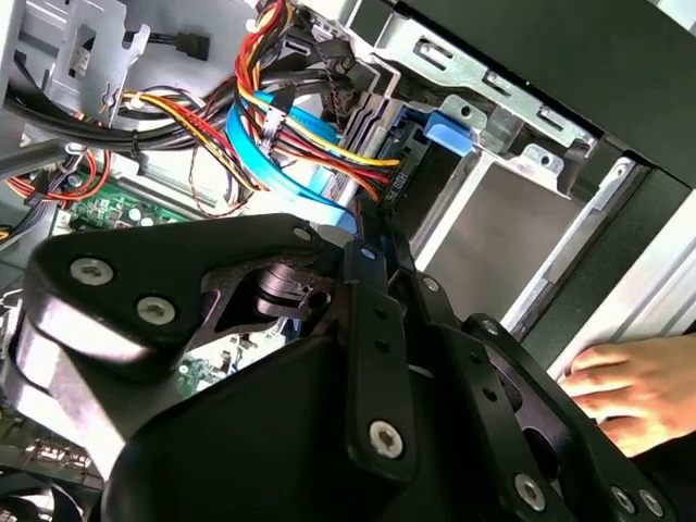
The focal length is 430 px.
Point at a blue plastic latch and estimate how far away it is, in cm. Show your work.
Position in the image: (450, 135)
Edges: (428, 122), (472, 146)
Size in the image = √((472 - 428)² + (146 - 122)²) = 50 px
Physical size ≈ 1.7 cm
Depth = focal length · physical size / size in the image = 430 · 1.7 / 50 = 14.6 cm
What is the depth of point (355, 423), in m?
0.06
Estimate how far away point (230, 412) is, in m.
0.07
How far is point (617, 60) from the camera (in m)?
0.13
